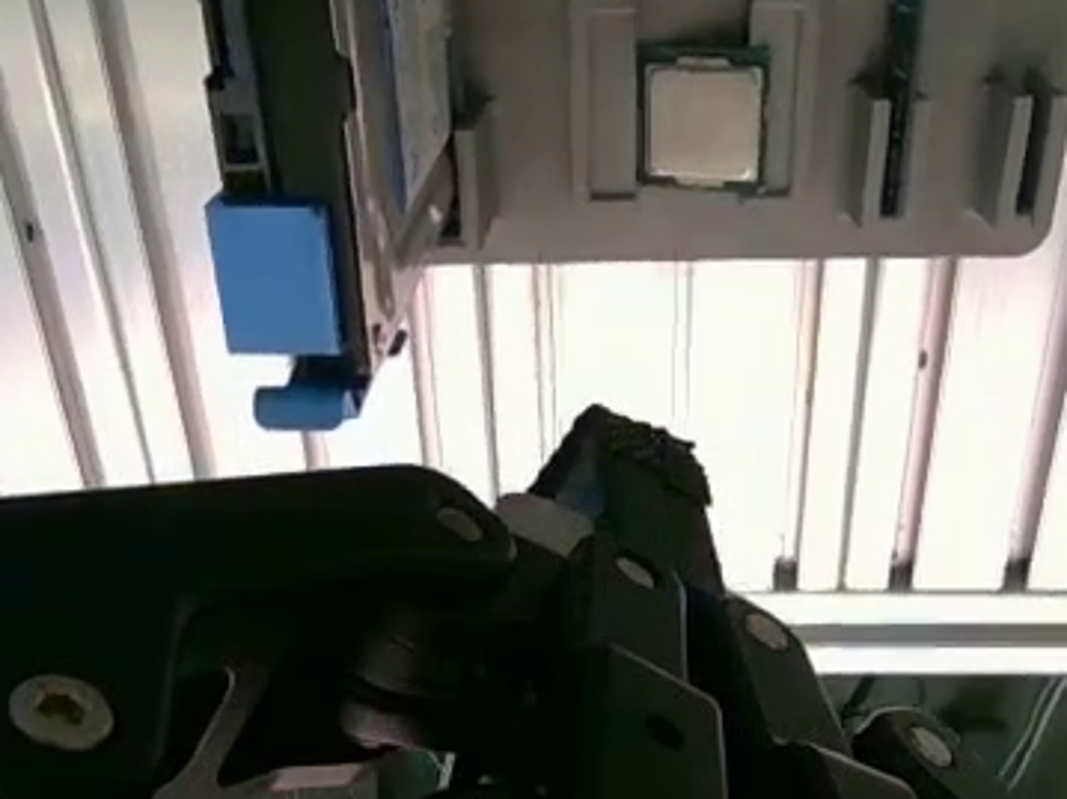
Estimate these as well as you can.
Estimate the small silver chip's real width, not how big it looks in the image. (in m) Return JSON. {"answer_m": 0.031}
